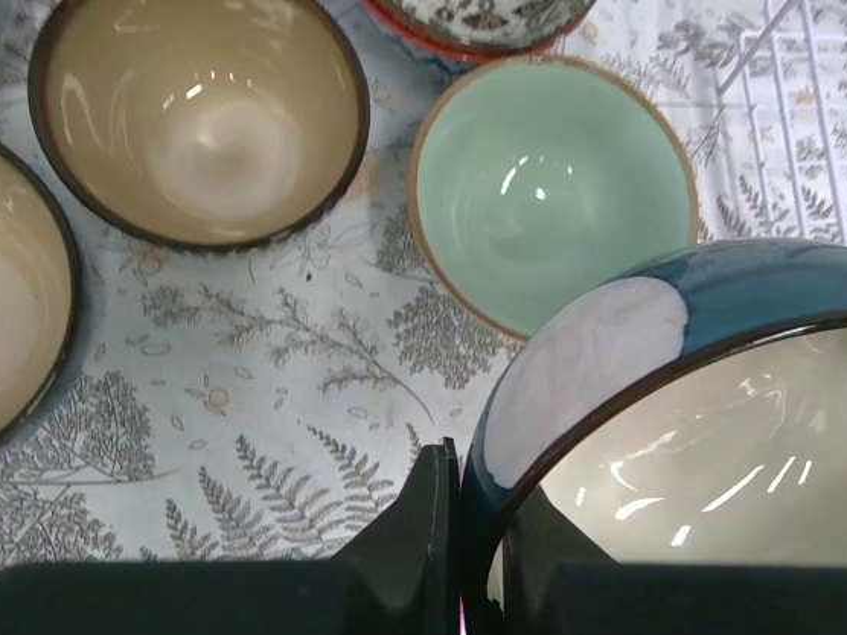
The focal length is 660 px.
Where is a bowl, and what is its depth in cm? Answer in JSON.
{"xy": [200, 98], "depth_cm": 27.6}
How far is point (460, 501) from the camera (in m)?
0.11
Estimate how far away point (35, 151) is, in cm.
26.8
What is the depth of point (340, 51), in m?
0.24
